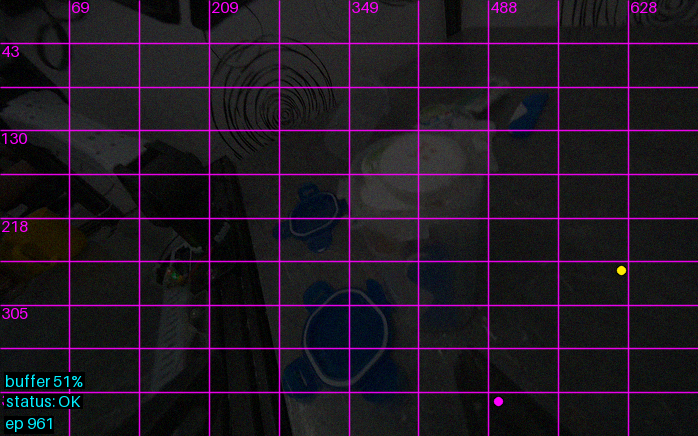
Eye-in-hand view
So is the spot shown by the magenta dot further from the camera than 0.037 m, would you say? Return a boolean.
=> true
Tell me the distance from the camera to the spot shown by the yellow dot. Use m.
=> 0.208 m
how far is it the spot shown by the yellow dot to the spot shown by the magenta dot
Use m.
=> 0.216 m
